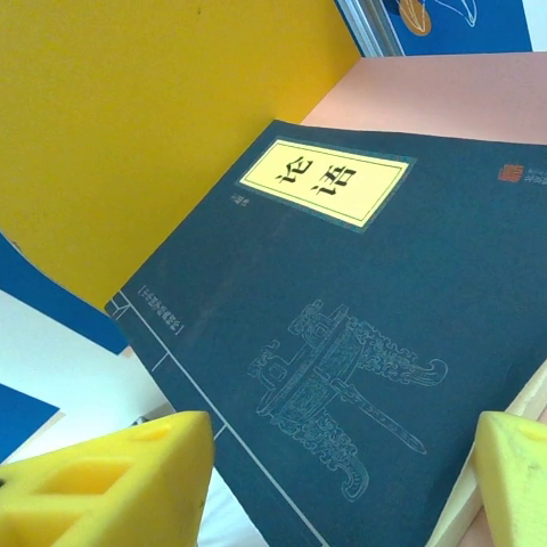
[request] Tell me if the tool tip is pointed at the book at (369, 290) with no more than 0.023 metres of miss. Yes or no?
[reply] yes
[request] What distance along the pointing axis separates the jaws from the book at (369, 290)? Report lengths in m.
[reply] Close to 0.052 metres.
